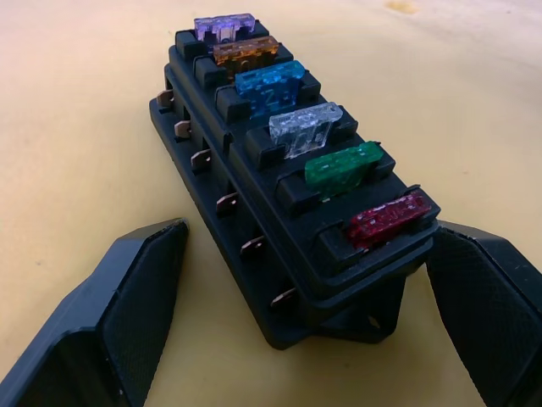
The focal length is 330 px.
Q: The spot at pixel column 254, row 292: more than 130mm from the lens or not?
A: no
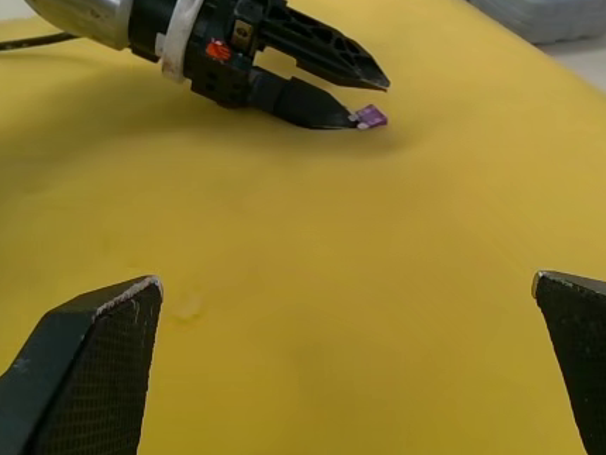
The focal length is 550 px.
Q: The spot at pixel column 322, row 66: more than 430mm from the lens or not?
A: no
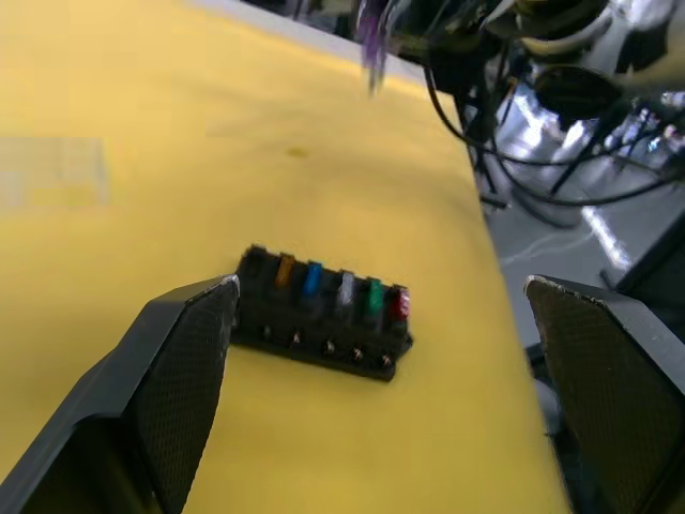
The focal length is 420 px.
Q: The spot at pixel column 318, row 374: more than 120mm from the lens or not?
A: yes
